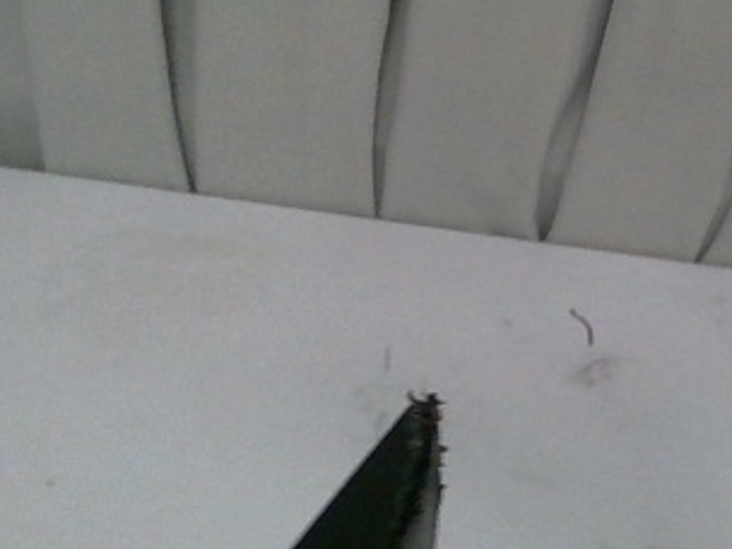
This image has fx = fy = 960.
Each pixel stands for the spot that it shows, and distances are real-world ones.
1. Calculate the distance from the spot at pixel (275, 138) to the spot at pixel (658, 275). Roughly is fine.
Around 27cm.
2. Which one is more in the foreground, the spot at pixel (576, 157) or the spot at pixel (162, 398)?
The spot at pixel (162, 398).
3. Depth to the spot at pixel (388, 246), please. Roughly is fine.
Around 64cm.
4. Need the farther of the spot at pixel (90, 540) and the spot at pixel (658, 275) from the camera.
The spot at pixel (658, 275).
